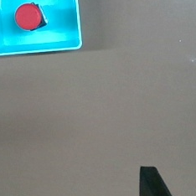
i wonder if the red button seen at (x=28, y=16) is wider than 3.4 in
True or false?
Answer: false
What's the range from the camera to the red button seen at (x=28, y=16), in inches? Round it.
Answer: 19
